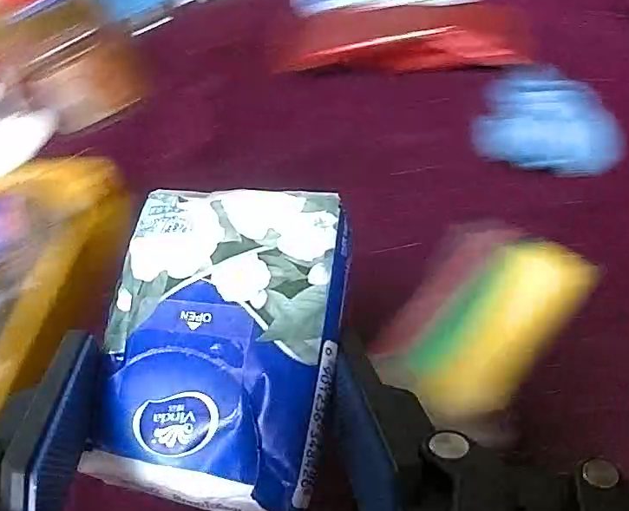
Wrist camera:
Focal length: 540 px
**Question:** From this vantage point, how far off is the surface at (x=611, y=402)?
**Answer:** Around 18.9 centimeters.

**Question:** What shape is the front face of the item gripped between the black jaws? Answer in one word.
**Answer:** Rectangular

**Question:** Camera distance of the blue Vinda tissue pack near (x=232, y=339)?
**Answer:** Approximately 10.9 centimeters.

**Question:** How far is the surface at (x=448, y=501) from me, looking through this camera?
**Answer:** That's 7.3 centimeters.

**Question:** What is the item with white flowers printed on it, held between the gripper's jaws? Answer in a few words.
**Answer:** A pack of tissues

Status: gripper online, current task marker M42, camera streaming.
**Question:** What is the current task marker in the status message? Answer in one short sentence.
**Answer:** The current task marker is M42.

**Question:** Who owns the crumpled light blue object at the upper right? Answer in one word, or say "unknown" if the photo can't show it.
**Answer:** Unknown

